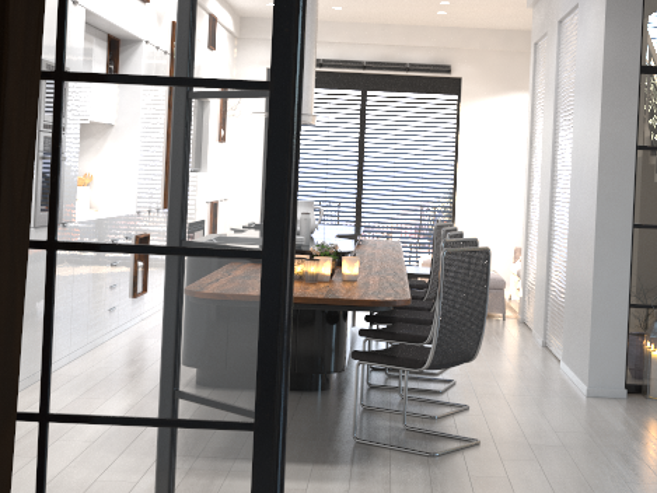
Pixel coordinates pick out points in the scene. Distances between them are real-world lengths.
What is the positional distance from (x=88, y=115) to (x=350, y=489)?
2.31 m

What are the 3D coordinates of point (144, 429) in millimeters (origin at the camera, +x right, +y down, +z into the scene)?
(-554, 552, 3847)

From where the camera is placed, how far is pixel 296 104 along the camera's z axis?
12.3 ft

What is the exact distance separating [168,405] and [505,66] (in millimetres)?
12909

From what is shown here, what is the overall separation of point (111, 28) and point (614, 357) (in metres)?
5.02

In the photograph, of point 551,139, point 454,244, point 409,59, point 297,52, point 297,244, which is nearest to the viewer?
point 297,52

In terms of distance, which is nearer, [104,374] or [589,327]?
[104,374]

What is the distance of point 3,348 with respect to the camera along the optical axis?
3.42 meters

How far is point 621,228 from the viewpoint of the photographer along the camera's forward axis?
25.8 ft

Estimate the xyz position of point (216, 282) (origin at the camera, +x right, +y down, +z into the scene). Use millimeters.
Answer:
(-338, 107, 3812)

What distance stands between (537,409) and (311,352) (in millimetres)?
1400

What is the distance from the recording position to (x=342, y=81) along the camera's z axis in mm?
16370

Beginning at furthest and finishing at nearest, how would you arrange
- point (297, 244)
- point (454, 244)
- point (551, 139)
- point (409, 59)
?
point (409, 59) > point (551, 139) > point (297, 244) > point (454, 244)

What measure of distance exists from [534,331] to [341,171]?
6.31 meters

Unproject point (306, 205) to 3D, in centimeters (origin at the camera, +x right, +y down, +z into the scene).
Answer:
(-16, -31, 927)

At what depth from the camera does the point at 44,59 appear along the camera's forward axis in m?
3.80

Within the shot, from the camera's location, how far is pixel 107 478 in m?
3.86

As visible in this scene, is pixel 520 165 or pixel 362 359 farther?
pixel 520 165

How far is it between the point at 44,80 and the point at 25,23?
1.29 feet

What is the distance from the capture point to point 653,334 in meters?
7.90

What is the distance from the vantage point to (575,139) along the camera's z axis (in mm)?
8906

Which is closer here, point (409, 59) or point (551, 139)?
point (551, 139)

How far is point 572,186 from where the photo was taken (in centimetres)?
895
